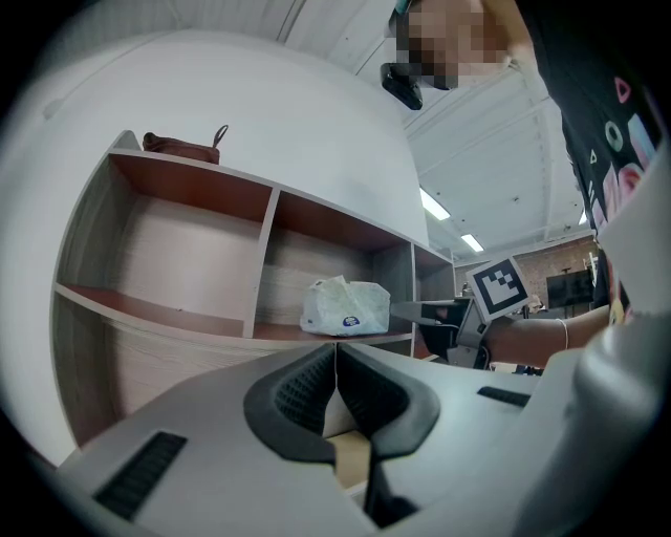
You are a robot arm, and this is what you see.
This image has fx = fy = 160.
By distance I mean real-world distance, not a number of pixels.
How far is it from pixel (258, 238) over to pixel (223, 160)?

22.7 centimeters

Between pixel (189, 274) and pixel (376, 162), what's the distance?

75.2 centimeters

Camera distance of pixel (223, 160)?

29.7 centimeters

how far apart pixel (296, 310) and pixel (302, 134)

54.5 centimeters

